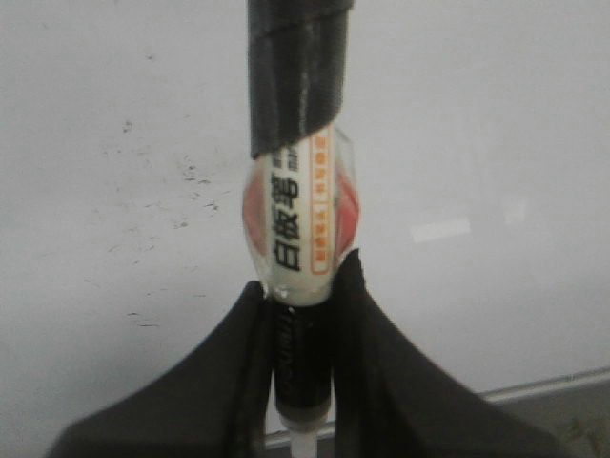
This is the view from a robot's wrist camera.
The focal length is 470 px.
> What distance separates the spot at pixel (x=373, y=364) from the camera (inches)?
3.2 in.
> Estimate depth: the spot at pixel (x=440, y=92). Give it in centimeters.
26.1 cm.
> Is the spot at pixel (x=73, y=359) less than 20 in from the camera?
Yes.
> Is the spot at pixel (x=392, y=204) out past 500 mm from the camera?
No.
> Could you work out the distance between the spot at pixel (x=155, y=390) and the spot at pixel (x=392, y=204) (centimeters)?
23.9 cm.
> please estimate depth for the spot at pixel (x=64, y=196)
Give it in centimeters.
27.1 cm.
